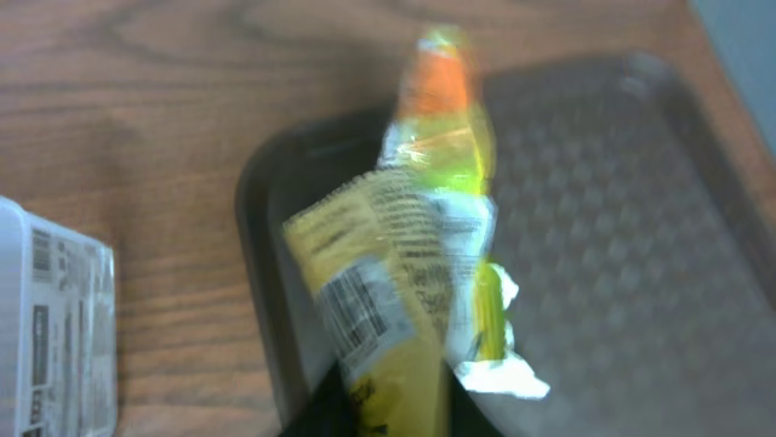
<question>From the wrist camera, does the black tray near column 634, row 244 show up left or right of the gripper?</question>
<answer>Right.</answer>
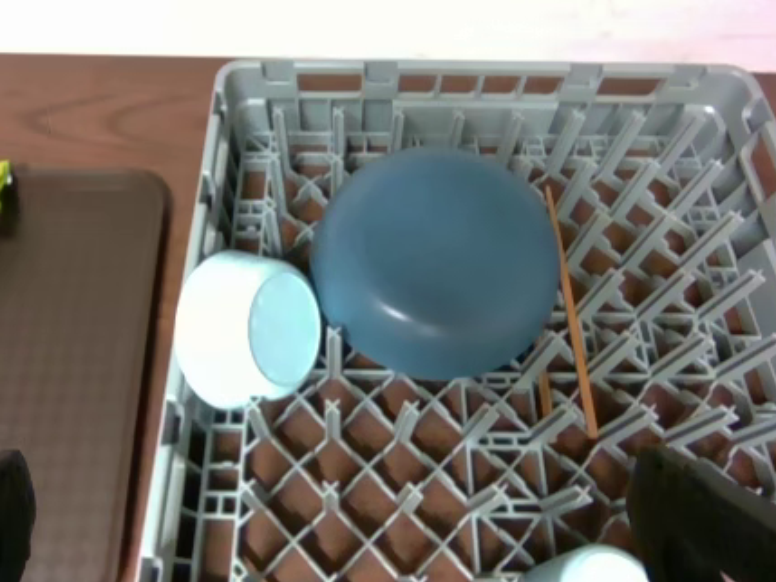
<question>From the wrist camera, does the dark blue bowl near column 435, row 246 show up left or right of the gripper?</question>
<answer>Right.</answer>
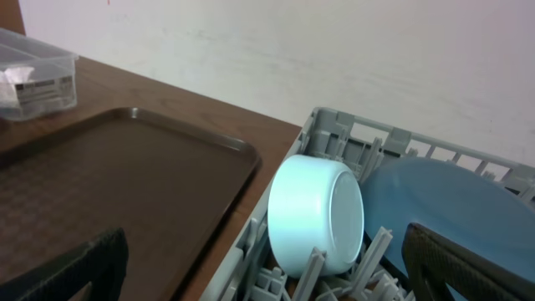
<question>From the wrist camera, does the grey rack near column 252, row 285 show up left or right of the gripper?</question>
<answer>Left.</answer>
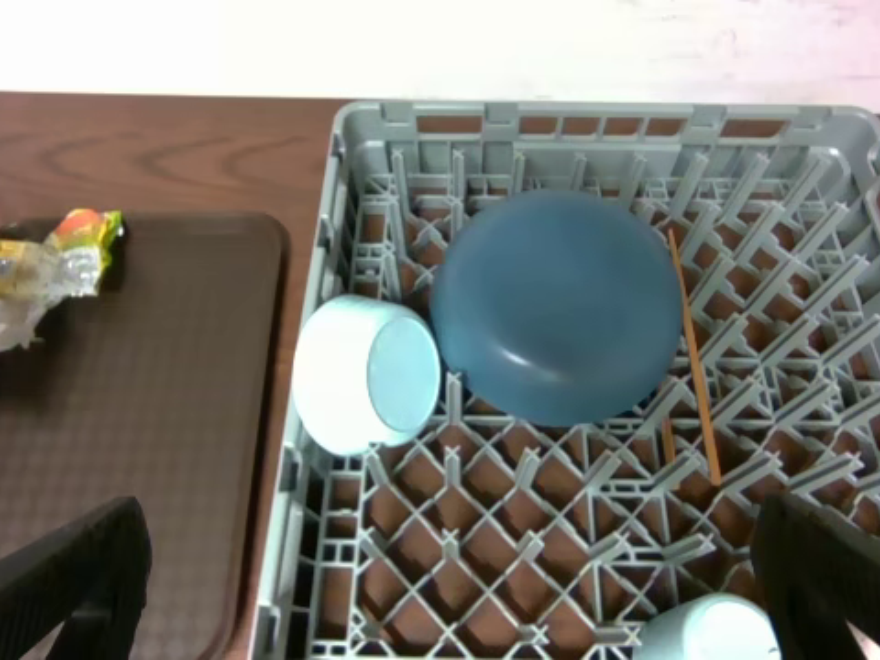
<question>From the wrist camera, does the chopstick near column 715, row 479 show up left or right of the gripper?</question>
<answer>Right.</answer>
